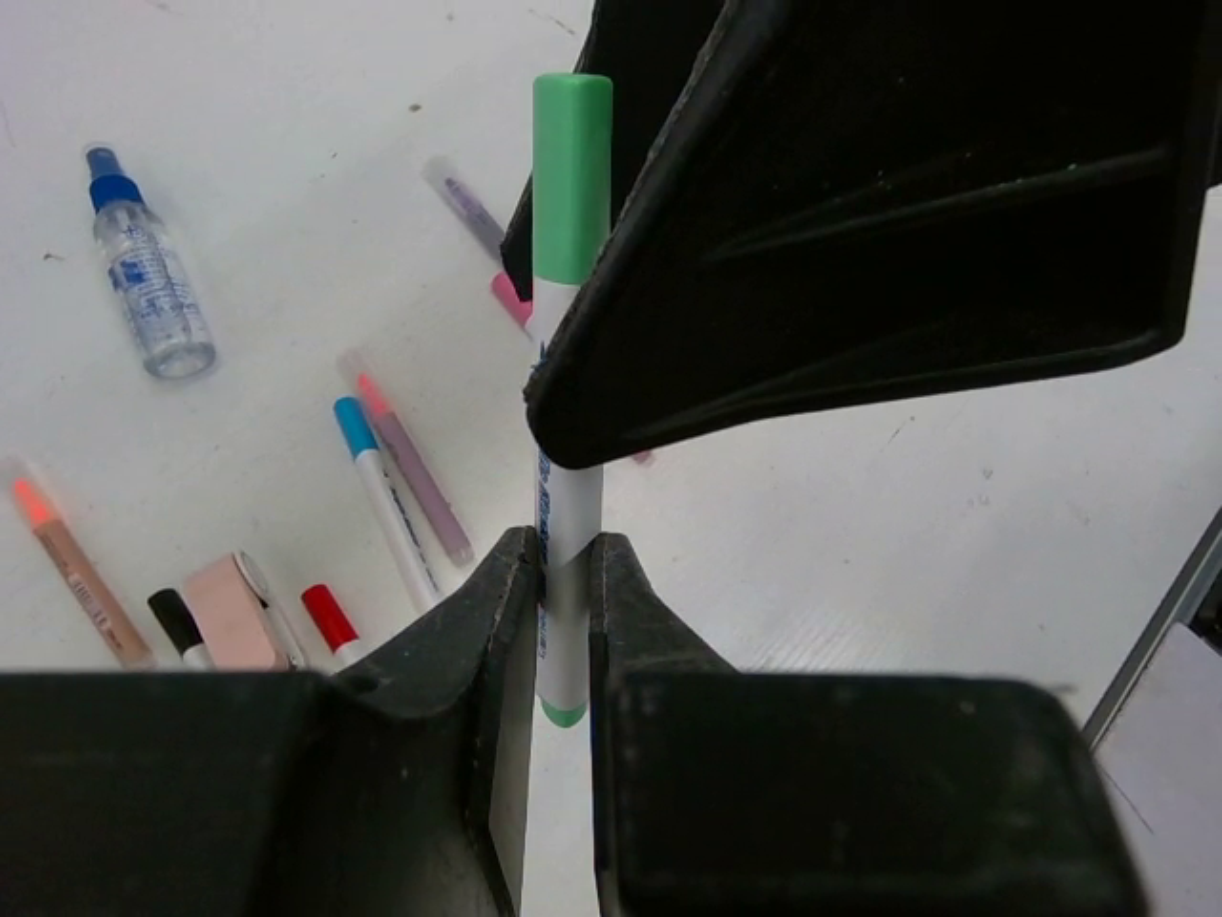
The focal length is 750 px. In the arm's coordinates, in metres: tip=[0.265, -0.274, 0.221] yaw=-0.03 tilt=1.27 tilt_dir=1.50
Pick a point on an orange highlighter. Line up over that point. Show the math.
Orange highlighter: at (100, 602)
Going straight down, the gripper lands at: (569, 550)
Error right in the picture: about -0.186 m
Error up in the picture: about 0.022 m (as if seen from straight overhead; perspective puts the point's pixel below the landing spot)
Picture right, in the arm's axes = (cos(yaw), sin(yaw)) = (cos(-0.03), sin(-0.03)) = (1.000, -0.030)
Picture up, in the arm's axes = (-sin(yaw), cos(yaw)) = (0.030, 1.000)
Move = error right * picture right + error up * picture up = -0.186 * (1.000, -0.030) + 0.022 * (0.030, 1.000) = (-0.185, 0.028) m
Target = tip + move = (0.265, -0.274) + (-0.185, 0.028) = (0.080, -0.246) m
Distance to move = sqrt((-0.185)^2 + 0.028^2) = 0.187 m
Already lined up (within 0.02 m)? 0.187 >= 0.02, so no
